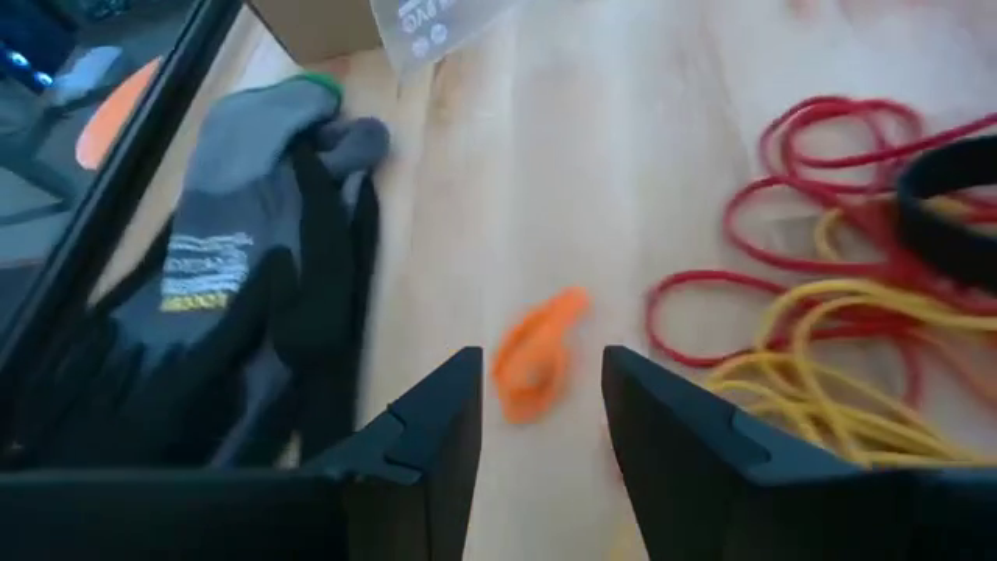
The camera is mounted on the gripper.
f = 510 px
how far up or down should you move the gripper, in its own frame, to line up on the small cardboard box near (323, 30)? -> 94 mm up
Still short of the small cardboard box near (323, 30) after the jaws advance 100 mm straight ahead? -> yes
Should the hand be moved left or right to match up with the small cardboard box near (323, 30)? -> left
